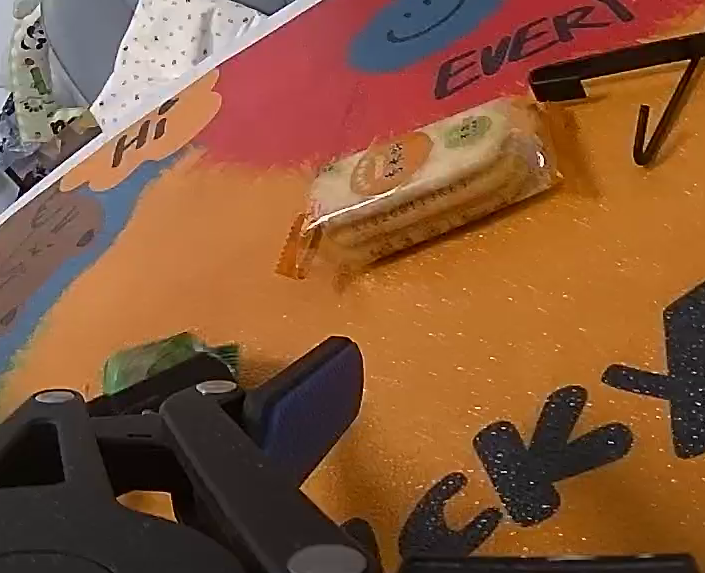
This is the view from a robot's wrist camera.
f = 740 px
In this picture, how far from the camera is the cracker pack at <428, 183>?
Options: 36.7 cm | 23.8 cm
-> 23.8 cm
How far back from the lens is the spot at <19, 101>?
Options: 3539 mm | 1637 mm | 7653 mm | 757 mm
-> 1637 mm
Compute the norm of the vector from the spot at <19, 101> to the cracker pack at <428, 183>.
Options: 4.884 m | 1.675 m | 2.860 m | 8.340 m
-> 1.675 m
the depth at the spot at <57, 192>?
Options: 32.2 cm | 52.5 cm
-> 52.5 cm
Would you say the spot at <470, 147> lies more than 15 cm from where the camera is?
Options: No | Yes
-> Yes
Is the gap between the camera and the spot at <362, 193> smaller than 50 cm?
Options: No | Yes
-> Yes
